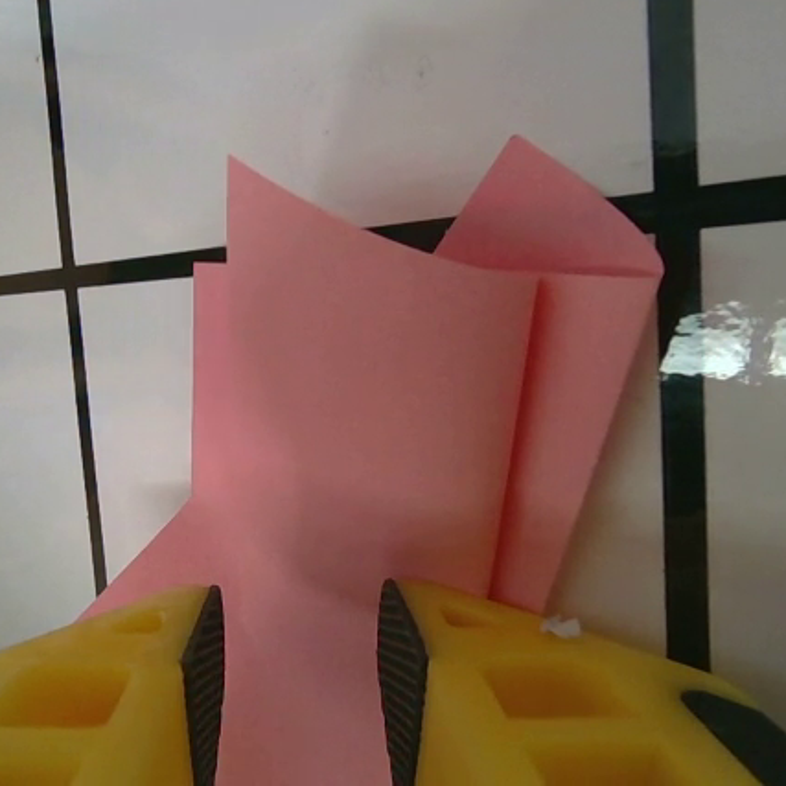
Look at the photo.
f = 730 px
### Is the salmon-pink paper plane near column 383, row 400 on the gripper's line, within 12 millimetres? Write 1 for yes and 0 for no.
0

